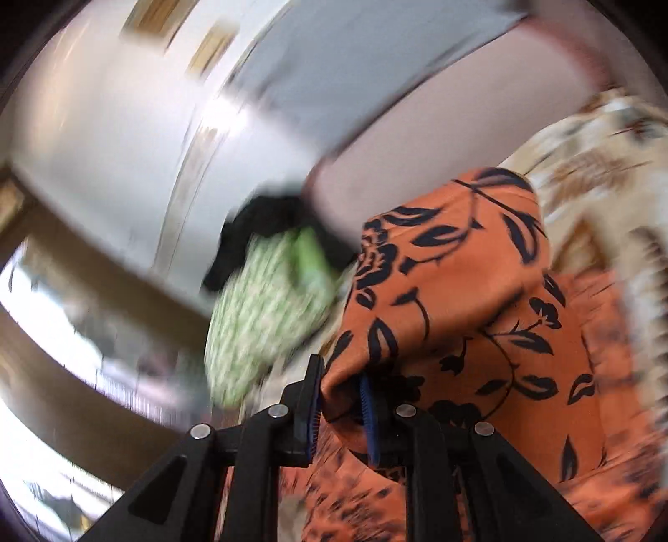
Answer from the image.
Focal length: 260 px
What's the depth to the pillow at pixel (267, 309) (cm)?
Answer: 47.7 centimetres
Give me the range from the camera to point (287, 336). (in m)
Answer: 0.478 metres
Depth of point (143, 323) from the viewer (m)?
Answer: 0.919 metres
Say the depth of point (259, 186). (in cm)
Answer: 72.3 centimetres
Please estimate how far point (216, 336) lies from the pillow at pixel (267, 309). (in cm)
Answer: 20.8 centimetres
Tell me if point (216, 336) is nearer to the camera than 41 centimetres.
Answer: no
